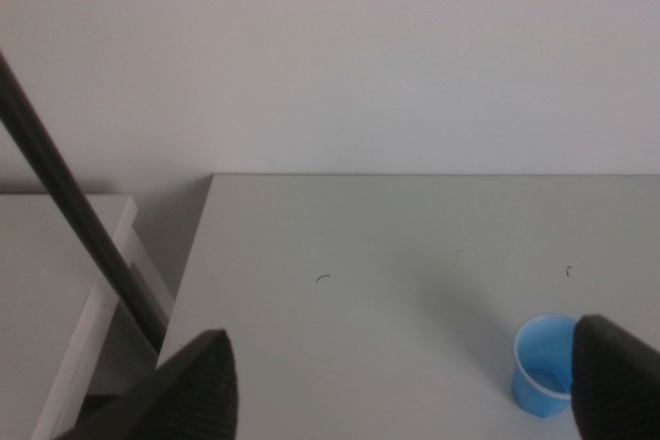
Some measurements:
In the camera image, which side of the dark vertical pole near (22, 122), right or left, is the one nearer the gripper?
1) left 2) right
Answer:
2) right
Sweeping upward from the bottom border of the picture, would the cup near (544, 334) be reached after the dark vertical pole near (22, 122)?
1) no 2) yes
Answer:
1) no
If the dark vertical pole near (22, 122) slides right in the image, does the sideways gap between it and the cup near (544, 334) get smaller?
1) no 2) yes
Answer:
2) yes
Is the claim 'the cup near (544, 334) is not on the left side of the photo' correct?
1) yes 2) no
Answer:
1) yes
